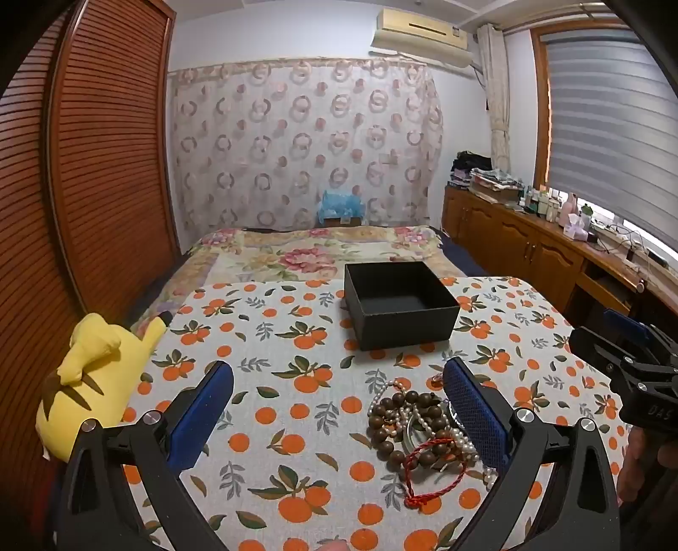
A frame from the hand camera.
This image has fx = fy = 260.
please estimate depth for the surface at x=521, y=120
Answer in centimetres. 141.3 cm
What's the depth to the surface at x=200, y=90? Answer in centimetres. 144.5 cm
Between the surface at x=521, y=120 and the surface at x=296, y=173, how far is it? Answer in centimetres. 199.4 cm
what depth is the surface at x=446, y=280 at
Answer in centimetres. 46.4 cm
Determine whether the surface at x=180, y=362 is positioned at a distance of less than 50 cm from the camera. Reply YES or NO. YES
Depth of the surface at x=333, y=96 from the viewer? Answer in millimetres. 1686 mm
